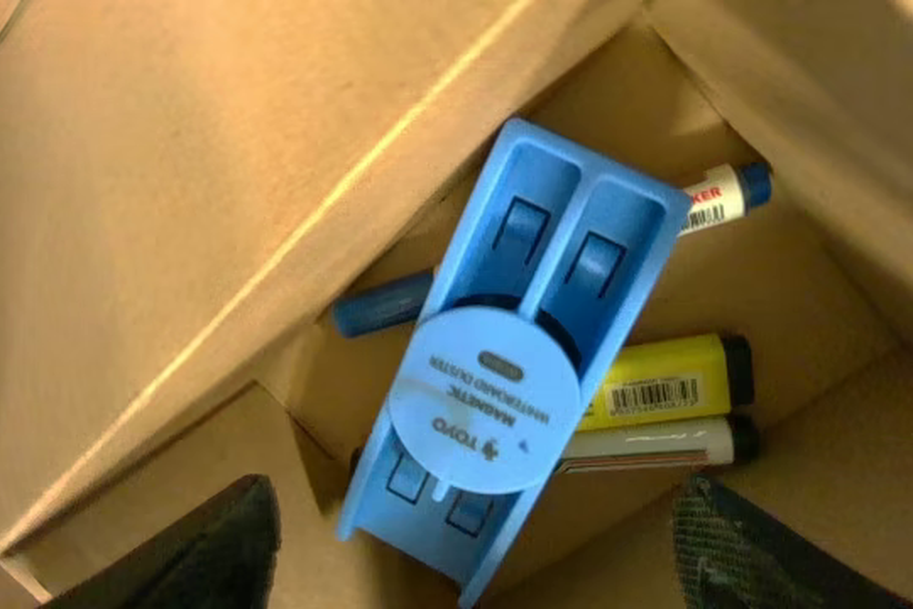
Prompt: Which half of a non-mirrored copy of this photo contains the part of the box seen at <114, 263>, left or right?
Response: left

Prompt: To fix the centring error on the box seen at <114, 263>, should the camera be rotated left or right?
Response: left

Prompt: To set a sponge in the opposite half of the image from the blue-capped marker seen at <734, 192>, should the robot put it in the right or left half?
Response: left

